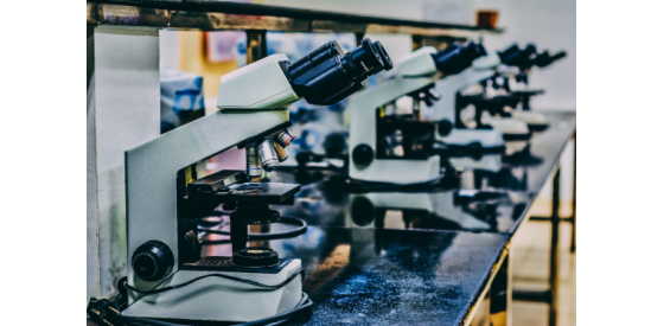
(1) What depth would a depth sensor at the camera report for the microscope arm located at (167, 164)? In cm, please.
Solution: 104.1
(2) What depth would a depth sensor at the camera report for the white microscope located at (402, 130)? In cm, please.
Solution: 181.6
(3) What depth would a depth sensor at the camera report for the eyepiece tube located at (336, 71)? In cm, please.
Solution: 99.4
